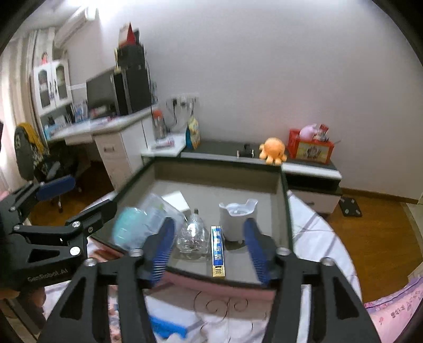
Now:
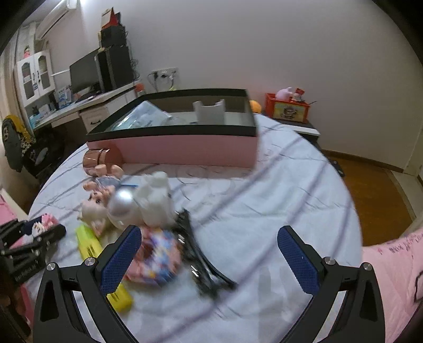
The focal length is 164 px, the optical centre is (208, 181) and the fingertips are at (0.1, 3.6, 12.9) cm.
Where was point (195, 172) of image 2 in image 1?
[216, 307]
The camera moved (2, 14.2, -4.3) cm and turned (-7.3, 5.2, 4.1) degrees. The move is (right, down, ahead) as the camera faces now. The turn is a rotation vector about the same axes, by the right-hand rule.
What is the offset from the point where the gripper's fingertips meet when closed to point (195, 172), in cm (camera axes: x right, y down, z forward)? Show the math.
Match in image 1: (216, 307)
Lens distortion: too large to triangulate
Depth: about 21.3 cm
Right of the camera = (x - centre x) * depth / focal length = (195 - 208) * 21.3 / 164 = -1.7 cm
Down from the camera = (y - centre y) * depth / focal length = (172 - 181) * 21.3 / 164 = -1.2 cm
From the fingertips = (right, down, depth) - fingertips = (-1.7, -1.2, 21.3) - (0.1, 3.6, 12.9) = (-1.8, -4.8, 8.4) cm
Would the fingertips close on that exact spot? no
